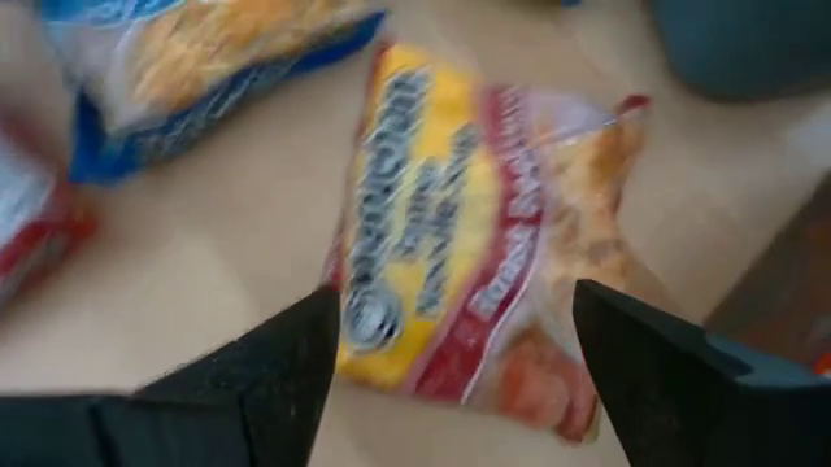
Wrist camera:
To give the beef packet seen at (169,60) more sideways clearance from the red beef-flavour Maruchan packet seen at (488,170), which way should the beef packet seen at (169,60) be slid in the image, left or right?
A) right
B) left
B
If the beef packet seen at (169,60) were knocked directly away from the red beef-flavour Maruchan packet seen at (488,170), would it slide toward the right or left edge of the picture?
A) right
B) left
B
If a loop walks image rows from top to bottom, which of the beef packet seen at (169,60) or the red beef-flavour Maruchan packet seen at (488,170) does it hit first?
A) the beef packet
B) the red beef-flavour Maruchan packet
A
